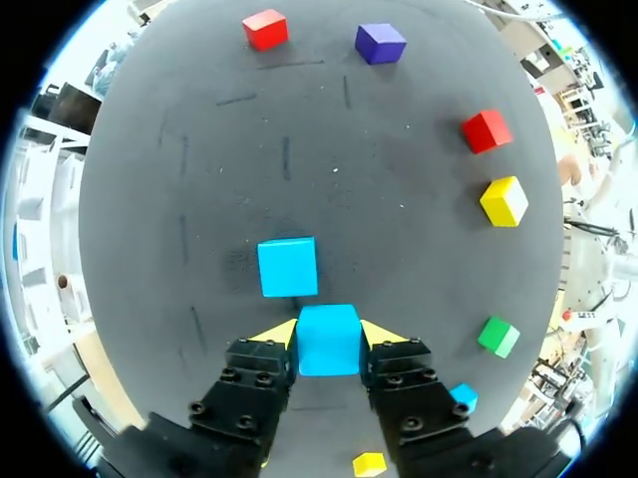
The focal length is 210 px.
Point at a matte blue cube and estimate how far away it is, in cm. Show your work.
Pixel: (286, 259)
Edges: (285, 239), (289, 297)
Apparent size = √((289 - 285)² + (297 - 239)²) = 58 px
Actual size ≈ 3.2 cm
Distance = focal length · actual size / apparent size = 210 · 3.2 / 58 = 11.6 cm
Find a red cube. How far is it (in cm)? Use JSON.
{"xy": [485, 129], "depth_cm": 11.3}
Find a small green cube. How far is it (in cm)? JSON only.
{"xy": [494, 338], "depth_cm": 13.5}
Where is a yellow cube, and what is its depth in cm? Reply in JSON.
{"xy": [503, 201], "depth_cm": 11.6}
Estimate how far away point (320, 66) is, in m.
0.129
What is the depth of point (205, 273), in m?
0.135
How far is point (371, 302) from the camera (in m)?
0.143
